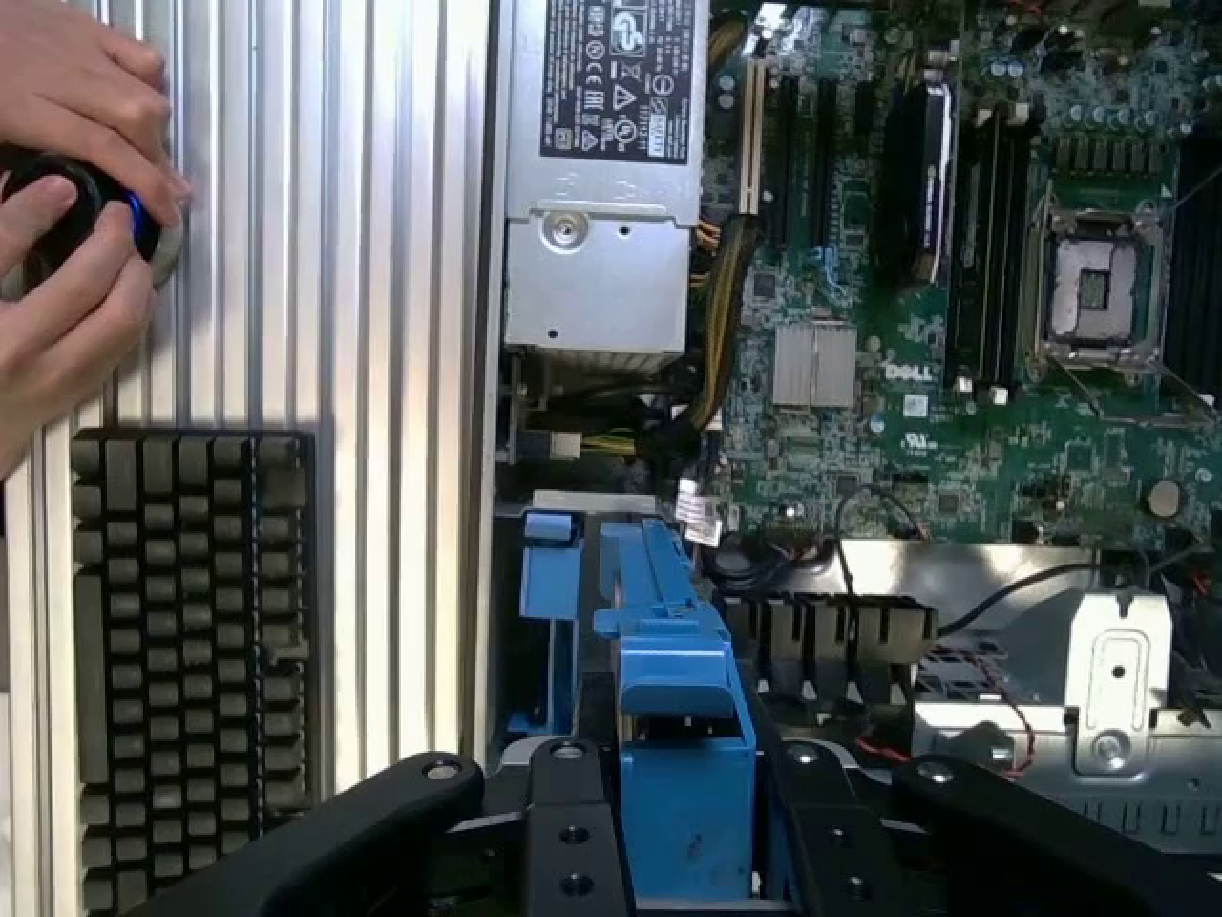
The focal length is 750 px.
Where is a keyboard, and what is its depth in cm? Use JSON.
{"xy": [193, 539], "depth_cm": 39.4}
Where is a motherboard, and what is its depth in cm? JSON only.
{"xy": [982, 329], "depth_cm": 38.7}
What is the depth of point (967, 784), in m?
0.10
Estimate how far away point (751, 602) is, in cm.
34.8
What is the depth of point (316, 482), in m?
0.43
